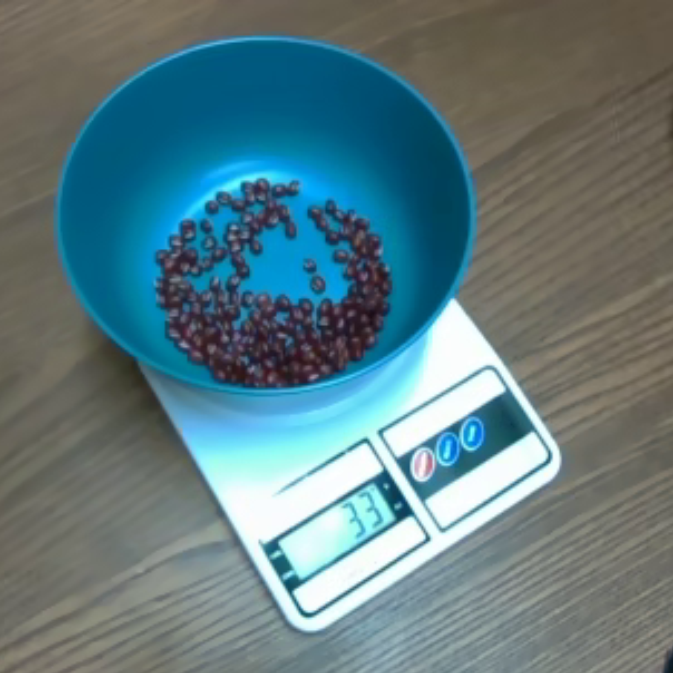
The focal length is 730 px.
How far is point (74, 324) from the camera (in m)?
0.379
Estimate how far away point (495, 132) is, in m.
0.433
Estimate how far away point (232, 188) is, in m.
0.360
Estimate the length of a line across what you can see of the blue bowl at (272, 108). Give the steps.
Real size ≈ 16.6 cm
Opposite edges: (56, 216), (473, 216)
Size in the image = 473 − 56 = 417 px
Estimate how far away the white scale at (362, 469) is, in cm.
35.3
